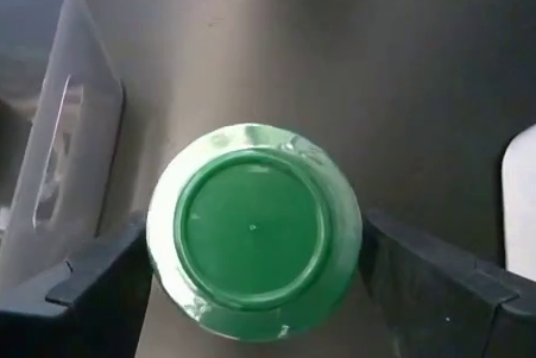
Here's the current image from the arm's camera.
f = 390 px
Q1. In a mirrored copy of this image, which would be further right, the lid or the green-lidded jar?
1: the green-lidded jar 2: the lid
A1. 2

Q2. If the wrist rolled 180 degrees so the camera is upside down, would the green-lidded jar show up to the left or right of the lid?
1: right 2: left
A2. 2

